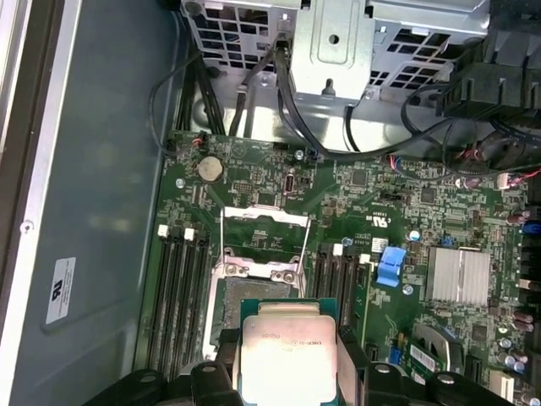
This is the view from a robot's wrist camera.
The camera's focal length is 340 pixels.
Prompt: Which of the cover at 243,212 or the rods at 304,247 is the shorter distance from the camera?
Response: cover

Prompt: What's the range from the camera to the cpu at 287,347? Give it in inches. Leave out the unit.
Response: 5.8

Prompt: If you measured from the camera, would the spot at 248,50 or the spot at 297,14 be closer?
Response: spot at 297,14

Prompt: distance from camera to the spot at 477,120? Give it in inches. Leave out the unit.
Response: 9.1

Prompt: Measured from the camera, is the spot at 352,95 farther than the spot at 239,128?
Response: No

